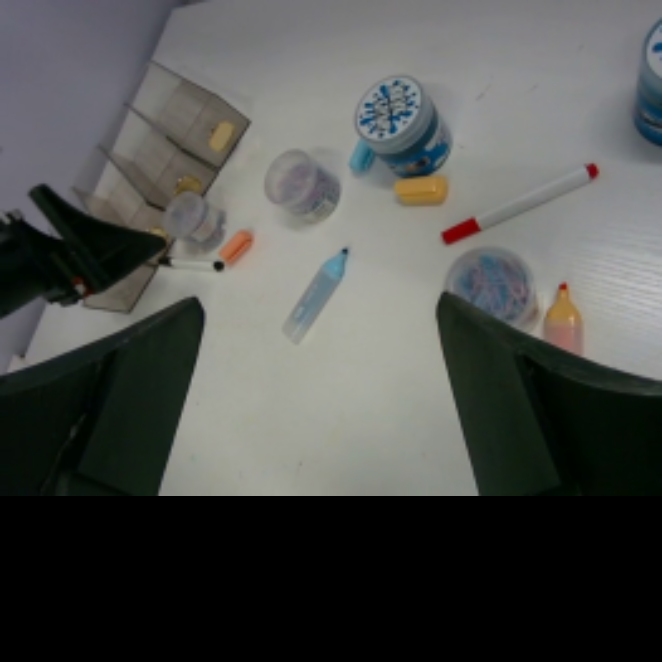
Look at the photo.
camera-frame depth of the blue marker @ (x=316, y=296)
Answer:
roughly 39.3 centimetres
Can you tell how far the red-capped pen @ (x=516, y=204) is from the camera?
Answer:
roughly 32.0 centimetres
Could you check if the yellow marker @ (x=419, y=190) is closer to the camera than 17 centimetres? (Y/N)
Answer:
N
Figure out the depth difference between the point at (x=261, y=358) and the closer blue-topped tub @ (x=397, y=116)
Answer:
roughly 9.5 centimetres
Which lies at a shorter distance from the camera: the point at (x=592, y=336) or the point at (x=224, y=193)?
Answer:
the point at (x=592, y=336)
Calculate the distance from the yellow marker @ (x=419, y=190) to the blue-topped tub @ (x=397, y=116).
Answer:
roughly 6.8 centimetres
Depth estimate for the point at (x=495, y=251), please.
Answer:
roughly 28.0 centimetres
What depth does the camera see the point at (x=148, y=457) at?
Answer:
roughly 10.5 centimetres
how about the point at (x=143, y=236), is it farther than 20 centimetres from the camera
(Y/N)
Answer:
Y
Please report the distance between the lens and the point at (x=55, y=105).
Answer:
roughly 66.9 centimetres
